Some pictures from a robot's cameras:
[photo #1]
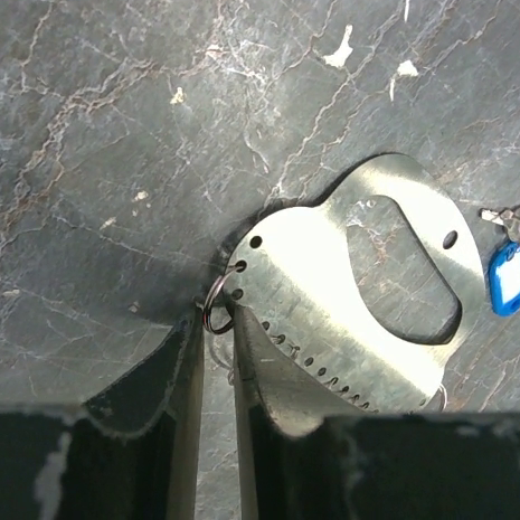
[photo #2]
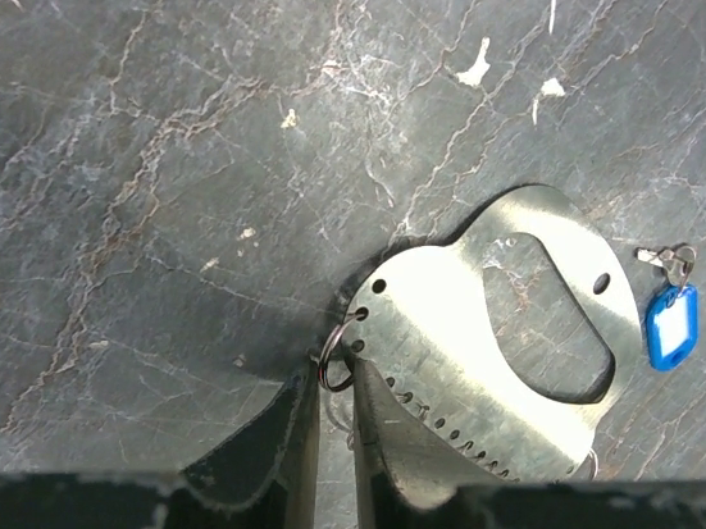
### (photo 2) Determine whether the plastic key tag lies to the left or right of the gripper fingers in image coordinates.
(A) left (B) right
B

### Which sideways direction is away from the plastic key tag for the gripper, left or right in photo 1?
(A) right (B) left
B

